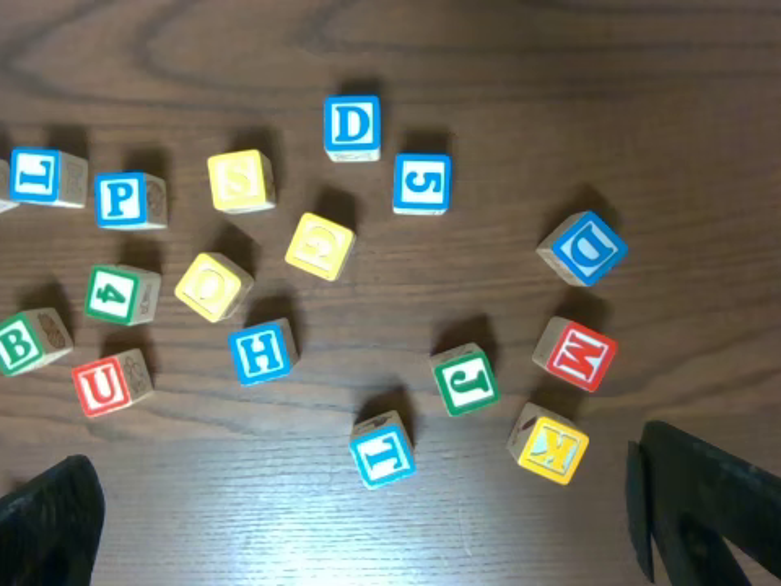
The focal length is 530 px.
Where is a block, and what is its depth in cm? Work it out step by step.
Pixel: (584, 249)
Opposite edges: (558, 274), (608, 224)
Size in the image = √((608 − 558)² + (274 − 224)²) = 71 px
True size ≈ 3.6 cm
Distance = focal length × true size ÷ size in the image = 530 × 3.6 ÷ 71 = 26.9 cm
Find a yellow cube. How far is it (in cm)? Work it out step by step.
Pixel: (324, 241)
Opposite edges: (293, 236), (347, 258)
Size in the image = √((347 − 293)² + (258 − 236)²) = 58 px
True size ≈ 3.3 cm
Distance = focal length × true size ÷ size in the image = 530 × 3.3 ÷ 58 = 30.2 cm
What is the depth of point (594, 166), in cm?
30.9
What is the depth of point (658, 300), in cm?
30.9
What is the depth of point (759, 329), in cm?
30.5
